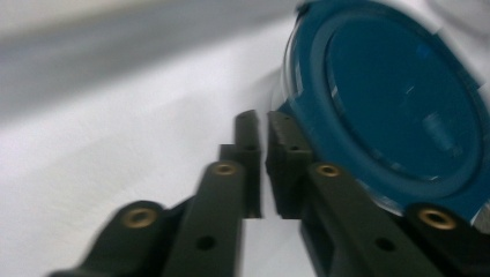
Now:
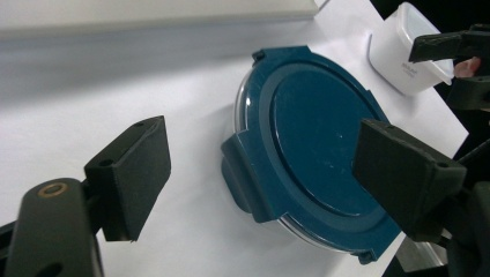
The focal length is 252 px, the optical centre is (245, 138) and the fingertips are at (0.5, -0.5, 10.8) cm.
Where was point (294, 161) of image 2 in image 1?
[358, 121]
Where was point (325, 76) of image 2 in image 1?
[382, 23]
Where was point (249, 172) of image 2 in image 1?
[309, 139]
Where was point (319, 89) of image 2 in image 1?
[377, 38]
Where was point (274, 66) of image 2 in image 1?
[321, 19]
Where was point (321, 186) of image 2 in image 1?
[391, 147]
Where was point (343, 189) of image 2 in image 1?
[418, 149]
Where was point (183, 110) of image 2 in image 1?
[225, 83]
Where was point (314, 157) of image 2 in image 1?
[381, 115]
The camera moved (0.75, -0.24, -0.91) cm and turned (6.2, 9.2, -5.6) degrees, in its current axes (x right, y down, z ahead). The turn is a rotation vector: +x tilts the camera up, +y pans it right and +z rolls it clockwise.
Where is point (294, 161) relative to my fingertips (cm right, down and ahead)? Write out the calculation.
In image 1: (358, 121)
Lens distortion: small
Without the rotation = (358, 121) rotated by (-6.2, -9.2, 5.6) degrees = (312, 157)
Shift in x = 312 − 294 = 18 px
Pixels from centre = 312 − 245 = 67 px
Depth = (focal length × move right − pixels from centre × move ahead) ÷ shift = (252 × 0.75 − 67 × (-0.91)) ÷ 18 = (189 − (-60.97)) ÷ 18 = 249.97 ÷ 18 = 13.9 cm
Right of the camera = (x − centre x) × depth ÷ focal length = (294 − 245) × 13.9 ÷ 252 = 2.7 cm
Down from the camera = (y − centre y) × depth ÷ focal length = (161 − 138) × 13.9 ÷ 252 = 1.3 cm
From the fingertips = (right, down, depth) − fingertips = (2.7, 1.3, 13.9) − (0.5, -0.5, 10.8) = (2.2, 1.8, 3.1) cm
If I closed now, would that point be between the fingertips? no
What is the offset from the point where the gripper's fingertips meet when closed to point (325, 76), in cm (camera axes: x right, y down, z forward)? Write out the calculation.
In image 1: (382, 23)
Lens distortion: small, but there's too little parallax to triangulate reliably
Depth by eye ≈ 19.5 cm
Right of the camera = (x − centre x) × depth ÷ focal length = (325 − 245) × 19.5 ÷ 252 = 6.2 cm
Down from the camera = (y − centre y) × depth ÷ focal length = (76 − 138) × 19.5 ÷ 252 = -4.8 cm
From the fingertips = (right, down, depth) − fingertips = (6.2, -4.8, 19.5) − (0.5, -0.5, 10.8) = (5.7, -4.3, 8.7) cm
If I closed now, would that point be between the fingertips? no
